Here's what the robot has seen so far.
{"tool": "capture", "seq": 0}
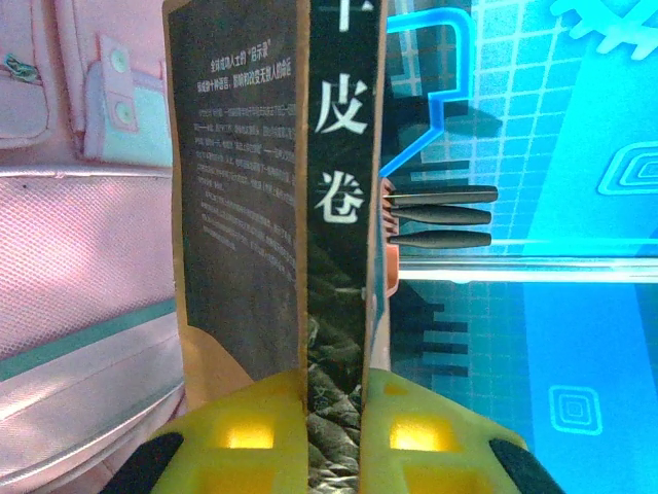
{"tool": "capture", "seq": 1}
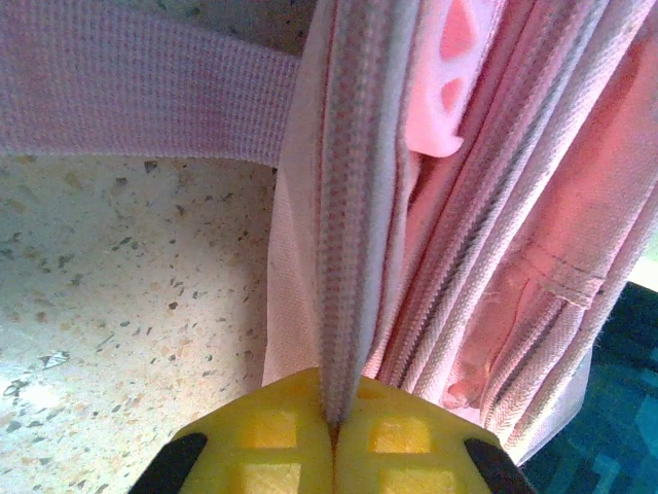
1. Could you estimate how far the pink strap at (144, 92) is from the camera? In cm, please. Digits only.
7.7
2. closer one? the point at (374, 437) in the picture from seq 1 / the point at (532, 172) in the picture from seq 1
point at (374, 437) in the picture from seq 1
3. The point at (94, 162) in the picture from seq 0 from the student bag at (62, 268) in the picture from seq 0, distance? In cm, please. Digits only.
7.0
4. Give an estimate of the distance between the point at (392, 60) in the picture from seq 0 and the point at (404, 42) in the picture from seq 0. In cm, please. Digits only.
2.5
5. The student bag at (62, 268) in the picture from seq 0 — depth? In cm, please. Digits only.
21.3
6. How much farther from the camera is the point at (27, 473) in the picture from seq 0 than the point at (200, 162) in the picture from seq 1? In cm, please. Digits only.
9.8
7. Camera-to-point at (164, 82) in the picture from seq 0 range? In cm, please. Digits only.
30.8
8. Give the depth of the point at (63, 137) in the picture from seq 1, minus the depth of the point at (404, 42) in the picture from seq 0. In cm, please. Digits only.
-34.1
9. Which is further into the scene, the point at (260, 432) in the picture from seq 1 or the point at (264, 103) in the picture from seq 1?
point at (264, 103) in the picture from seq 1
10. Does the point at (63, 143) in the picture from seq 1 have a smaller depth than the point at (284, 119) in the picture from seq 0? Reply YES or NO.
YES
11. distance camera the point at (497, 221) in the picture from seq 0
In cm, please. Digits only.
69.2
